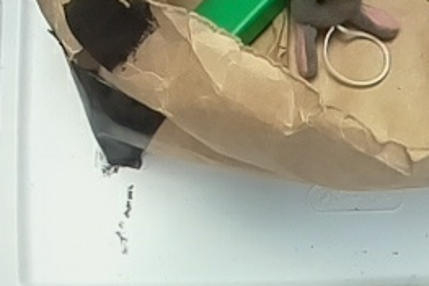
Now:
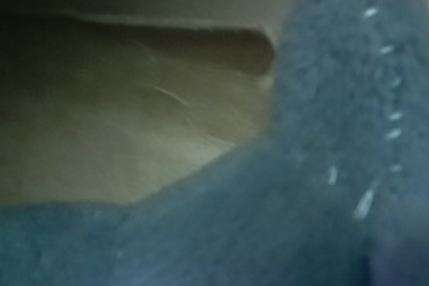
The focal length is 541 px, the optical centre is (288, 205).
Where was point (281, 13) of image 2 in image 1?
out of view
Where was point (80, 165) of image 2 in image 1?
out of view
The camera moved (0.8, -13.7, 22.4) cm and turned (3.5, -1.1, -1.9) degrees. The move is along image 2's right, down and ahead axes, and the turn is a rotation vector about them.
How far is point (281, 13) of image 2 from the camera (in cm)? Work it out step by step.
Same point in image 1: out of view, so can't triangulate
Estimated depth ≈ 7.9 cm
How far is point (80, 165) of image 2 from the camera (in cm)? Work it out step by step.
Same point in image 1: out of view, so can't triangulate
Estimated depth ≈ 7.8 cm
